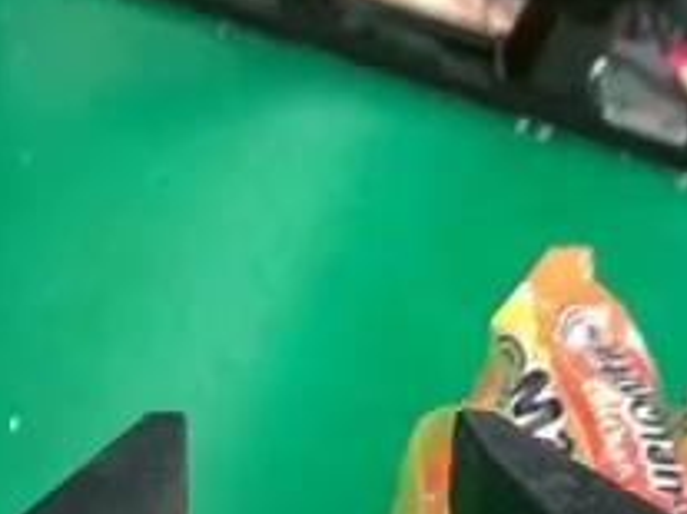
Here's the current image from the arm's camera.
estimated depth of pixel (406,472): 316 millimeters
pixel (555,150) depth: 618 millimeters
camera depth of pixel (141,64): 563 millimeters
